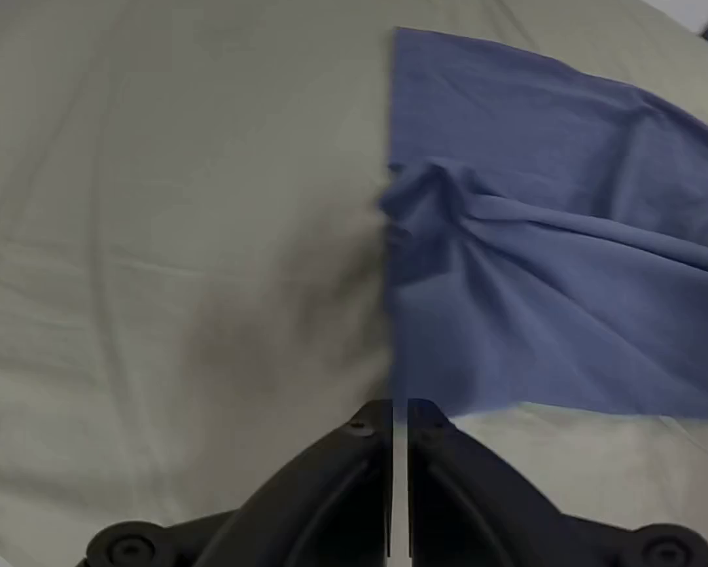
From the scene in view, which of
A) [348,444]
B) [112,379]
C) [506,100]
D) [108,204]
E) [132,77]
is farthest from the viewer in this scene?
[506,100]

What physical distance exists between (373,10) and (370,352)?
0.307m

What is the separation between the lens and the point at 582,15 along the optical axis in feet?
1.365

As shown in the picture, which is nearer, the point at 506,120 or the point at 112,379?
the point at 112,379

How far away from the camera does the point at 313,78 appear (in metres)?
0.232

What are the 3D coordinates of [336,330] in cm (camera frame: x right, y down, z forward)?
(-0.8, 2.1, 17.0)

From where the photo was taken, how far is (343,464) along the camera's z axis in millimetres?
78

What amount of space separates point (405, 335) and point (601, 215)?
0.567 ft

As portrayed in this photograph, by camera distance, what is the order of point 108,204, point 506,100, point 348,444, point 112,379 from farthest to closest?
1. point 506,100
2. point 108,204
3. point 112,379
4. point 348,444

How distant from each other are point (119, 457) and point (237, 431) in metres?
0.058

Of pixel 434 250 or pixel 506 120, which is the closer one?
pixel 434 250

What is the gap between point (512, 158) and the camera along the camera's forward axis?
22.9 cm

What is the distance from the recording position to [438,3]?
31.2cm

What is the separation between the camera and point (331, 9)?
0.274 metres

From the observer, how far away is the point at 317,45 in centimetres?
24.8

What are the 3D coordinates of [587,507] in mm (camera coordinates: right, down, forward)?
(117, 124, 149)

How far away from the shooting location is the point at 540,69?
269 mm

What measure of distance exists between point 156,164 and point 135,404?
0.128 m

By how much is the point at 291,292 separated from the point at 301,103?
0.422 ft

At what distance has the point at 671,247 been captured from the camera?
0.192 m

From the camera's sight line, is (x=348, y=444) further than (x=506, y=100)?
No

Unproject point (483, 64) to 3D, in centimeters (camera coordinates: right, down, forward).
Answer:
(10.6, -18.5, 26.4)

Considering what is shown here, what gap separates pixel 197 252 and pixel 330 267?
0.218 ft
